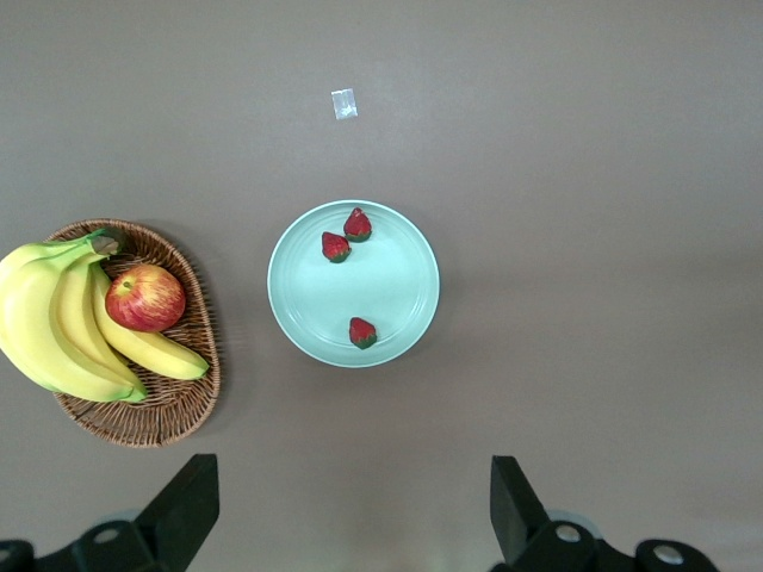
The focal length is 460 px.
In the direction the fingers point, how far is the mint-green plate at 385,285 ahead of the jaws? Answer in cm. About 39.4 centimeters.
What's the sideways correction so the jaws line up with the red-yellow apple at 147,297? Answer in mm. 241 millimeters left.
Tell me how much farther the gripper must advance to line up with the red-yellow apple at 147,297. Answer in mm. About 323 millimeters.
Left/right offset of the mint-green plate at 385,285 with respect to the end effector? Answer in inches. 0.4 inches right.
